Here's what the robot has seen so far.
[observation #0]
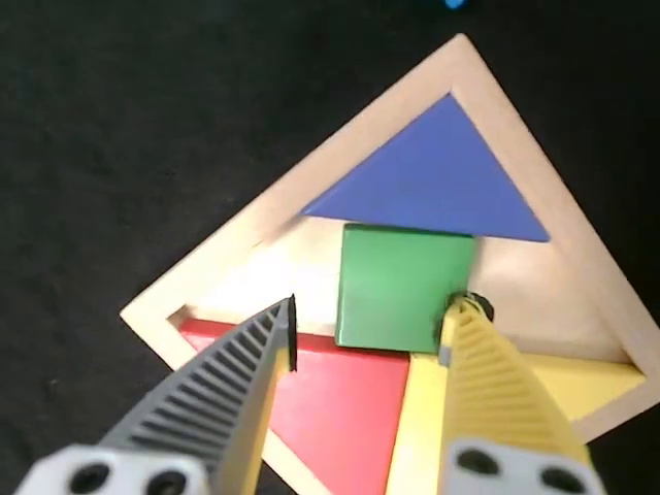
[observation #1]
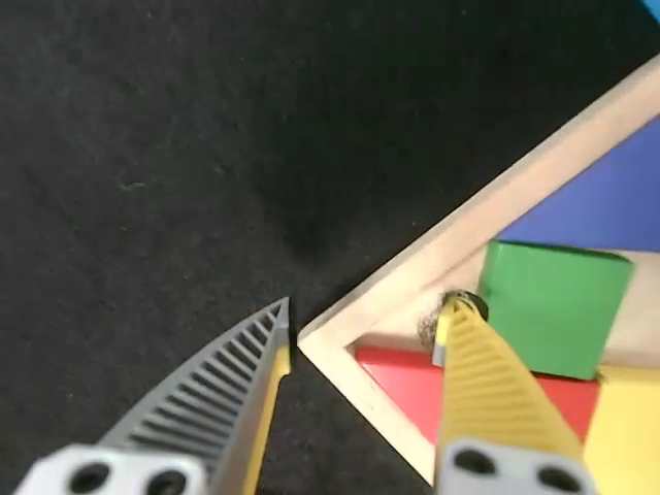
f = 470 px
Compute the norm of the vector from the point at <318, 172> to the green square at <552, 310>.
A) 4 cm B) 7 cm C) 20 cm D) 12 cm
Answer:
B
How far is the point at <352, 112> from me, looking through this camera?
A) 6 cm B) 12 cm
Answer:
B
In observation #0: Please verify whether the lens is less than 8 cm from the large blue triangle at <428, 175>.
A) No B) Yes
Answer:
A
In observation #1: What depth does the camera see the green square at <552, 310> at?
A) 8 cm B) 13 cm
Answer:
B
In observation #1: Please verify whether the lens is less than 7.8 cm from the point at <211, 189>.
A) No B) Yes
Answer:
A
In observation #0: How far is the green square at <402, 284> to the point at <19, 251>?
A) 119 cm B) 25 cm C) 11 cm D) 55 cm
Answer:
C
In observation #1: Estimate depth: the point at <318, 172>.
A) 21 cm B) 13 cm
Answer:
B
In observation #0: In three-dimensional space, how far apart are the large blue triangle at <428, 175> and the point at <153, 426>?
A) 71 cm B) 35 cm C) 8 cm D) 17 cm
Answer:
C
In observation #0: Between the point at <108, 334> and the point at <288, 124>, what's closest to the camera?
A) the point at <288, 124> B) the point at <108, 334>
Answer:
A
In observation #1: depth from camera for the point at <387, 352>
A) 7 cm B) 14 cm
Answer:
B
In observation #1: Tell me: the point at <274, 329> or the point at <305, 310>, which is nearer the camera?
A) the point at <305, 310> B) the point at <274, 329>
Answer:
B
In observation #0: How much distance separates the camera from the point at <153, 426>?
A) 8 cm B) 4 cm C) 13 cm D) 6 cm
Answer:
A
